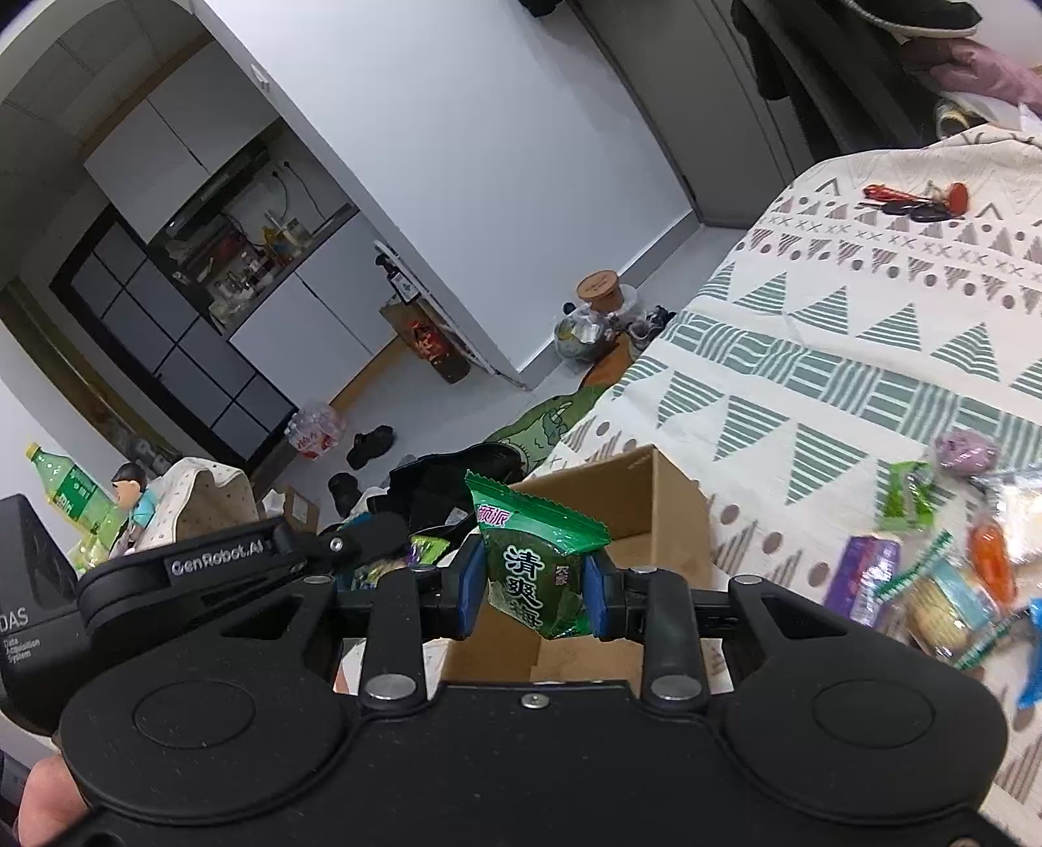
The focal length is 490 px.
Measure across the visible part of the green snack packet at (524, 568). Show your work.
Actual size ≈ 3.5 cm
Edge pixels: (508, 615), (548, 500)
Apparent size = √((548 - 508)² + (615 - 500)²) = 122 px
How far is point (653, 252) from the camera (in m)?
1.618
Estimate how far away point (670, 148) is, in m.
1.487
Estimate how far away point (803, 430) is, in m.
0.371
